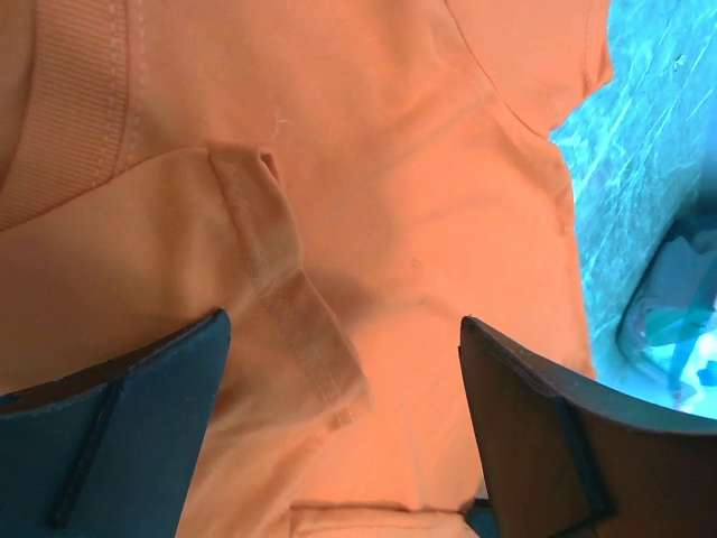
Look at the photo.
Comparing the surface at [89, 145] and the surface at [413, 423], the more distant object is the surface at [413, 423].
Comparing the surface at [19, 179] and the surface at [548, 260], the more distant object is the surface at [548, 260].
Comparing the surface at [524, 425] and the surface at [217, 158], the more distant object is the surface at [217, 158].
The vector from the surface at [524, 425] to the surface at [548, 260] has a length of 26 cm.
From where the picture was taken, the surface at [514, 405] is about 10 cm away.
The distance of the surface at [514, 405] from the surface at [413, 423] is about 18 cm.
The 3D distance between the surface at [217, 158] and the surface at [89, 145] comes to 3 cm.
